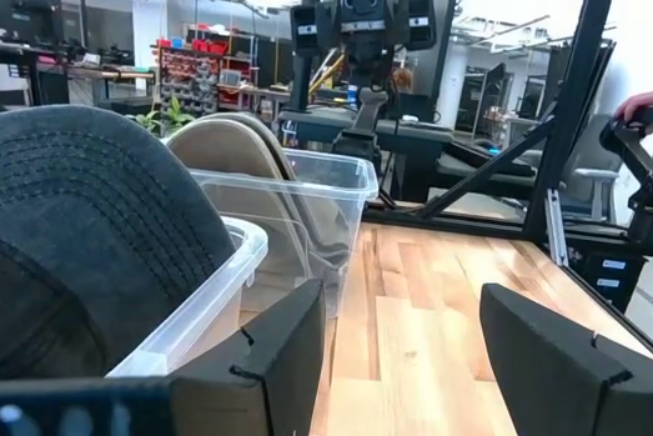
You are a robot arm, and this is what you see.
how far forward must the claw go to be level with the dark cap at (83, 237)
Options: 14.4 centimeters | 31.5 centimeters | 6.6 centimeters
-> 6.6 centimeters
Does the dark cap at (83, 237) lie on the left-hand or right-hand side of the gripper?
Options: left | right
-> left
